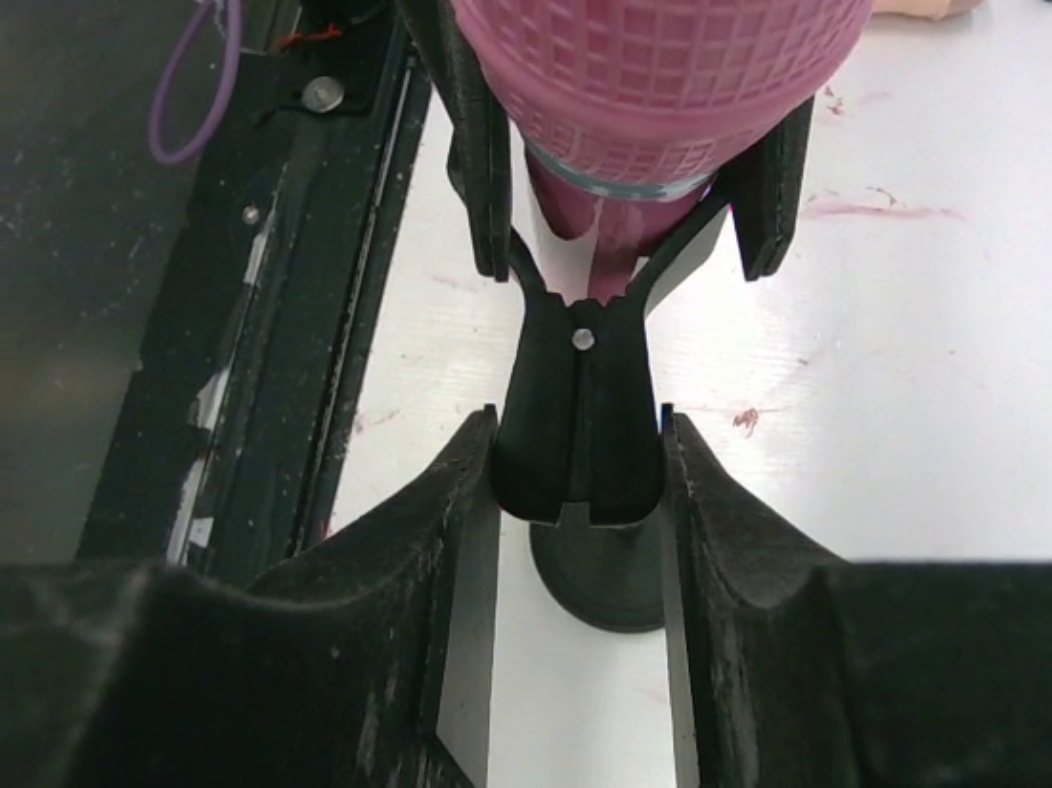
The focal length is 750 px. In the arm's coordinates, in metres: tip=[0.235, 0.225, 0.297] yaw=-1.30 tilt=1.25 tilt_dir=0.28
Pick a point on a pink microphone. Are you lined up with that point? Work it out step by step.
Pink microphone: pixel (647, 14)
Going straight down, the gripper lands at: (586, 432)
Error right in the image: about 0.012 m
Error up in the image: about 0.014 m
Image right, in the arm's axes = (cos(yaw), sin(yaw)) = (cos(-1.30), sin(-1.30)) = (0.267, -0.964)
Image up, in the arm's axes = (-sin(yaw), cos(yaw)) = (0.964, 0.267)
Move = error right * image right + error up * image up = 0.012 * (0.267, -0.964) + 0.014 * (0.964, 0.267) = (0.017, -0.008) m
Target = tip + move = (0.235, 0.225) + (0.017, -0.008) = (0.252, 0.217) m
Distance to move = sqrt(0.017^2 + (-0.008)^2) = 0.019 m
Lined up (within 0.02 m)? 0.019 < 0.02, so yes
